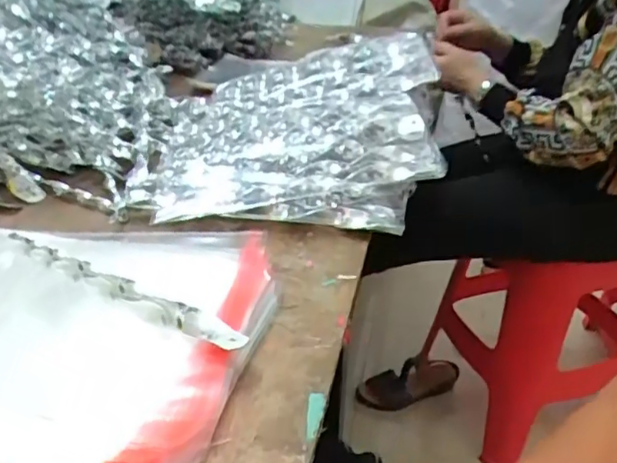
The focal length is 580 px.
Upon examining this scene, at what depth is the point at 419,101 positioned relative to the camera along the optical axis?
0.760 meters

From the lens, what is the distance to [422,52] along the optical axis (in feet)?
2.594

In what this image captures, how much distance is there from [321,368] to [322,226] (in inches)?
7.82

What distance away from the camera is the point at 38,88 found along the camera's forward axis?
0.688m

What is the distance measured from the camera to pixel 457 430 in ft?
4.637

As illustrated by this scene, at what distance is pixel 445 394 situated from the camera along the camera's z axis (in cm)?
140.5

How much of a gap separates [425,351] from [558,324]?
37.0cm

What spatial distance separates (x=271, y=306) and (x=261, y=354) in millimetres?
55

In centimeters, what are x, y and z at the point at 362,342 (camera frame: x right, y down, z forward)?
(15.3, 31.3, 164.7)

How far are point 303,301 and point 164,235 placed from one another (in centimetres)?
15.4

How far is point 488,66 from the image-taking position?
1.312m

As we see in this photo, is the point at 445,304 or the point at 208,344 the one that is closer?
the point at 208,344

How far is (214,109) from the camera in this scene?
80.0 centimetres

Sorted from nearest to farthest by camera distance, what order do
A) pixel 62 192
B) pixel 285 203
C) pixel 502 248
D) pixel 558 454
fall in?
pixel 558 454
pixel 285 203
pixel 62 192
pixel 502 248

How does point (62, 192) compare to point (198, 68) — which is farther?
point (198, 68)

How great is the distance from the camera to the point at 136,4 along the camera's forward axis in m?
1.036

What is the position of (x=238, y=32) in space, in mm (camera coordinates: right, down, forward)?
(-153, -433, 1272)

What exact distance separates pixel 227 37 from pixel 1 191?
699 millimetres

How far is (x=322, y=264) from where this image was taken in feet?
1.887

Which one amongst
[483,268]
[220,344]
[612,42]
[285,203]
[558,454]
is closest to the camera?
[558,454]

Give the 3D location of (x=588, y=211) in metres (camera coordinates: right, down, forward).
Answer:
(0.495, -0.036, 1.031)

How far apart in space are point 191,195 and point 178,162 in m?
0.049

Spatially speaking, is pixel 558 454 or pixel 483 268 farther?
pixel 483 268
